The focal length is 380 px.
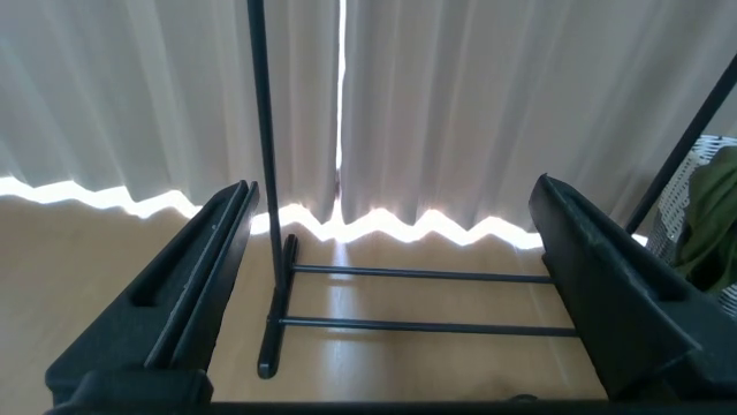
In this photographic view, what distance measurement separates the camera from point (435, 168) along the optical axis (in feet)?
3.44

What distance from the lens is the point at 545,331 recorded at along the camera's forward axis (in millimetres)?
882

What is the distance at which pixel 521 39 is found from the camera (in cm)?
84.4

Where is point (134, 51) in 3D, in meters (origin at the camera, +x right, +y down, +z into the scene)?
(-0.555, -0.377, 0.895)

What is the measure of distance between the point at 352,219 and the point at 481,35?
0.59 metres

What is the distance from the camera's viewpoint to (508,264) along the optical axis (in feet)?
3.46

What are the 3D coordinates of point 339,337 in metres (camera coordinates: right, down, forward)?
(-0.058, 0.294, 0.851)

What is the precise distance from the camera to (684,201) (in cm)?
67.8

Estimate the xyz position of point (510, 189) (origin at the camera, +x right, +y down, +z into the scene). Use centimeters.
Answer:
(42.3, -5.2, 108.3)

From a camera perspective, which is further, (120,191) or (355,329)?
(120,191)

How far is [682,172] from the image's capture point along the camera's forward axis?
70.8 cm

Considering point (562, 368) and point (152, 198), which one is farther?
point (152, 198)

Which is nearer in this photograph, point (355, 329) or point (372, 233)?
point (355, 329)

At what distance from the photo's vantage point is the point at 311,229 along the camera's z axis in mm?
1120

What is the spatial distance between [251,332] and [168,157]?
0.57 metres

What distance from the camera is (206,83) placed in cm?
93.5

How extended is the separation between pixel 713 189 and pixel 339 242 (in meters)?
0.81

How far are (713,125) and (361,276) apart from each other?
0.95 metres

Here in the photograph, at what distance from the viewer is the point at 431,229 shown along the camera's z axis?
114.2 cm

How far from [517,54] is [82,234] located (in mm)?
1220

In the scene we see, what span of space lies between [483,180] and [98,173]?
1.12m
